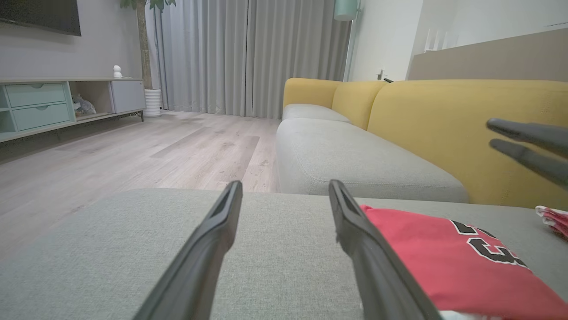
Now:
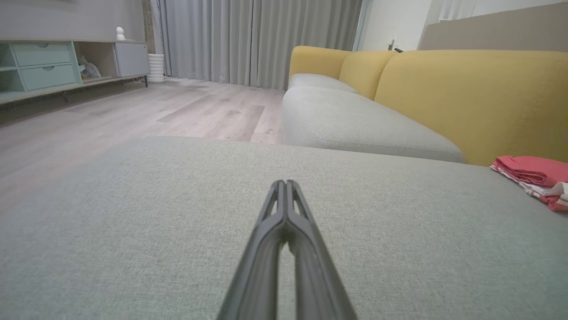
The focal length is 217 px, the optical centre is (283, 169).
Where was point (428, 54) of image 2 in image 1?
[418, 84]
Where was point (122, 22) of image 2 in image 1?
[121, 60]
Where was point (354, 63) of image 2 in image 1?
[346, 93]
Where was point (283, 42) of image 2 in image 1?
[276, 75]
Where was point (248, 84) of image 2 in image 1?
[244, 115]
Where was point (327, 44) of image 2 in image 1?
[319, 75]
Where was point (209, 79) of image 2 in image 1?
[205, 111]
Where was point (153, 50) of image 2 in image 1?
[150, 86]
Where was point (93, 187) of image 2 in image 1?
[45, 274]
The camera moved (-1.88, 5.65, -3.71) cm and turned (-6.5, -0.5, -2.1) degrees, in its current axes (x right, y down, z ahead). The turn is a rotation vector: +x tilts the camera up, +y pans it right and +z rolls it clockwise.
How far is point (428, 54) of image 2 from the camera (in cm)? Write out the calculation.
Same point in image 1: (418, 84)
Lens distortion: small
Without the rotation = (418, 84) rotated by (6.5, 0.5, 2.1) degrees = (431, 59)
Parallax in y = 59 - 54 = 5 px, too small to triangulate
Estimated depth: about 108.9 cm
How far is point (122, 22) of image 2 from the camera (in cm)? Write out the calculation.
Same point in image 1: (121, 60)
Lens distortion: too large to triangulate
Estimated depth: about 239.3 cm
